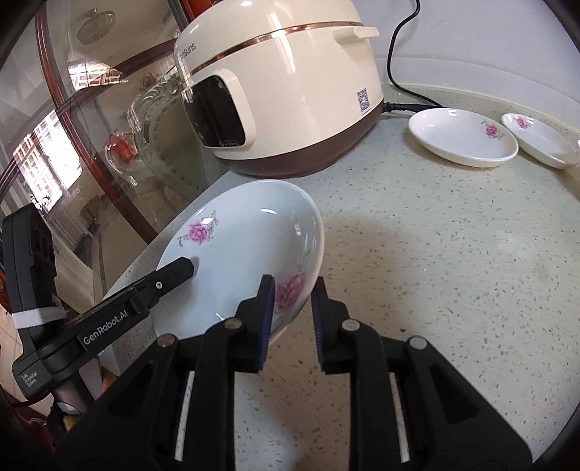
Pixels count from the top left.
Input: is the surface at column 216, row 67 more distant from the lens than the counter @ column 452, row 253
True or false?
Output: true
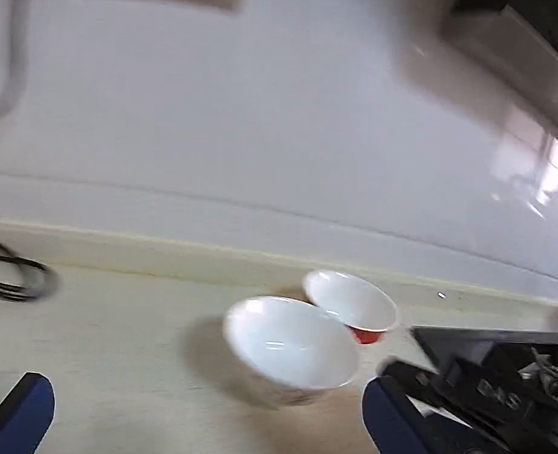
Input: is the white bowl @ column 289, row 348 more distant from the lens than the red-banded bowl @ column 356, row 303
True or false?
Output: false
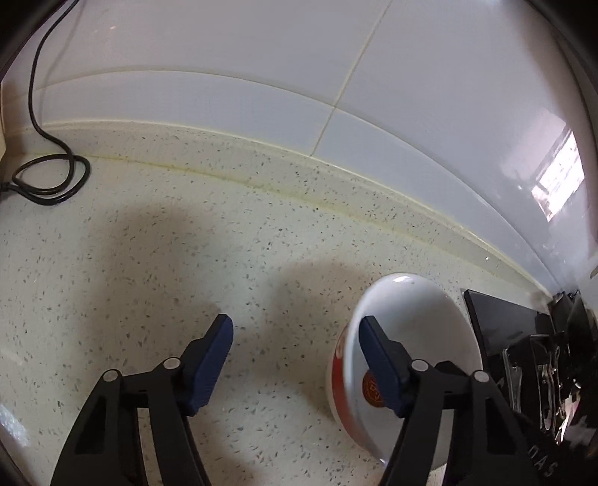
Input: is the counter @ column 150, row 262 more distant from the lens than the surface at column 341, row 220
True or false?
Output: false
